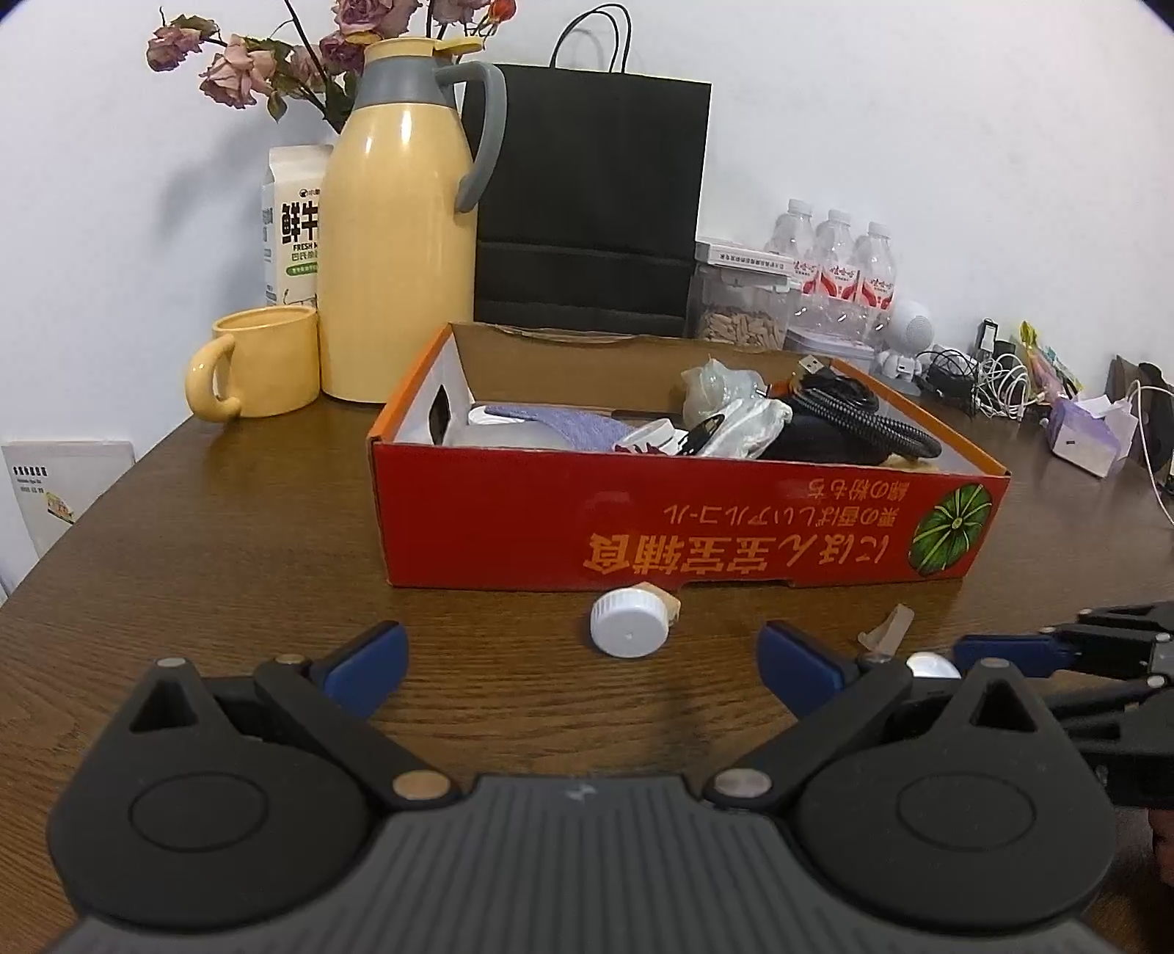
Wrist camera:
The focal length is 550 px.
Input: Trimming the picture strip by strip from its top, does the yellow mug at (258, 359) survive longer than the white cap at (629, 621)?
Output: no
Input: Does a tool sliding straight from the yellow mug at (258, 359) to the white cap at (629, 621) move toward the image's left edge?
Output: no
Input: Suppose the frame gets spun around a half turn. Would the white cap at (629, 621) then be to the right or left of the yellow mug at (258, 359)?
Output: left
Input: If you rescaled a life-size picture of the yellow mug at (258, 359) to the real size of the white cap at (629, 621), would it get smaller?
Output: yes
